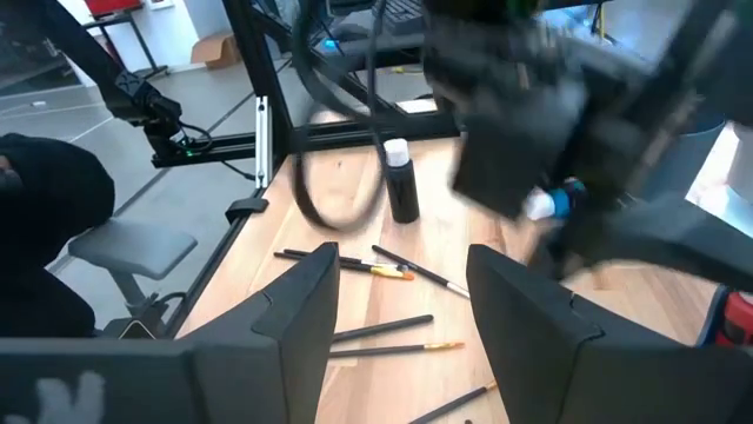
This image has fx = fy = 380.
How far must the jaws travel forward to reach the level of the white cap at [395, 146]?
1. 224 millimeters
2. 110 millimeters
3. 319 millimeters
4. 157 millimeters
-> 3
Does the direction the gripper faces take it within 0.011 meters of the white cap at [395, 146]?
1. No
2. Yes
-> 1
